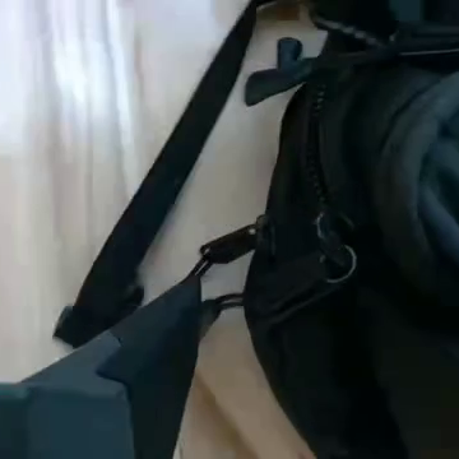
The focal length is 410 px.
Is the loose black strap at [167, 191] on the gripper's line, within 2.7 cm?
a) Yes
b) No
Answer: b) No
